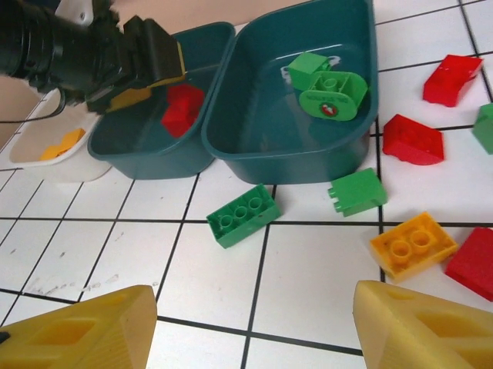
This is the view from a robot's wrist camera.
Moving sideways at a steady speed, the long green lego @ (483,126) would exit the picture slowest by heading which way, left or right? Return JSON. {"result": "left"}
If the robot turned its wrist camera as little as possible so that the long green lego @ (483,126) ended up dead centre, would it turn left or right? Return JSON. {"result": "right"}
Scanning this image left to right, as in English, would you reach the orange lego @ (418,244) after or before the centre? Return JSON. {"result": "after"}
